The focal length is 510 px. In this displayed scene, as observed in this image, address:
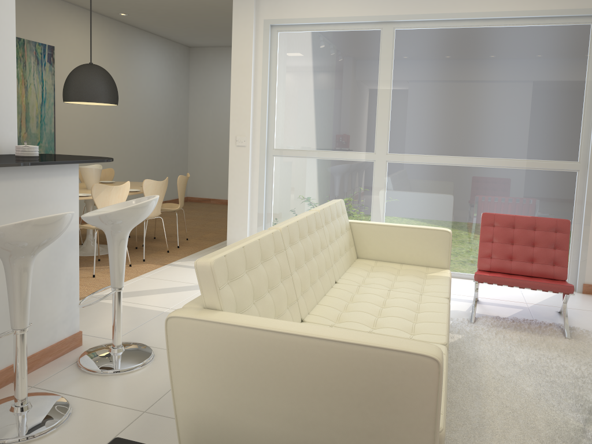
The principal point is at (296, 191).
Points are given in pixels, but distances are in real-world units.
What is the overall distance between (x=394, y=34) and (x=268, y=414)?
177 inches

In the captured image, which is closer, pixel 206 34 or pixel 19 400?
pixel 19 400

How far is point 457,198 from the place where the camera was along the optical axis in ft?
17.5

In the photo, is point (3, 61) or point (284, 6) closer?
point (3, 61)

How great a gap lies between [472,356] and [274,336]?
214 cm

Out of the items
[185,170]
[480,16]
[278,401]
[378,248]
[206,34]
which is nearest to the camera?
[278,401]

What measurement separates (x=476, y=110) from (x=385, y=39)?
1.20 metres

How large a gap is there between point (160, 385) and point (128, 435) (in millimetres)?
475

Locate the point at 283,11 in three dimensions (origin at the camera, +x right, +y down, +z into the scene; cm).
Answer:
(-14, -199, 565)

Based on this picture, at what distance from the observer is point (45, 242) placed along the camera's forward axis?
230 cm

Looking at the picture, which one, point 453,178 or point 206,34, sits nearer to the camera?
point 453,178

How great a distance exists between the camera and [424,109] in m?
5.36

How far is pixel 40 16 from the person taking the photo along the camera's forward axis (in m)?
6.76

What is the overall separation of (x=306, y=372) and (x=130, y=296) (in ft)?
10.00

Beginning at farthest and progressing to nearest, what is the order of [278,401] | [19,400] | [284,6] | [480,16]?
[284,6] → [480,16] → [19,400] → [278,401]

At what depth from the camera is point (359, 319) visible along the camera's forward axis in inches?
107

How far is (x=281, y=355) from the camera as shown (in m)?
1.73

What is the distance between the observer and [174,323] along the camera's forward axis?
6.05ft

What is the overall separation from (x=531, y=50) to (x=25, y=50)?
5.98 metres

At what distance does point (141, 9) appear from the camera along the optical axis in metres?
7.50

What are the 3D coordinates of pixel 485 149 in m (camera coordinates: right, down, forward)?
(1.93, -0.43, 5.21)

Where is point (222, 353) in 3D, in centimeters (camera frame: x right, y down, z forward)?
(-26, 57, 179)

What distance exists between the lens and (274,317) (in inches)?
92.5
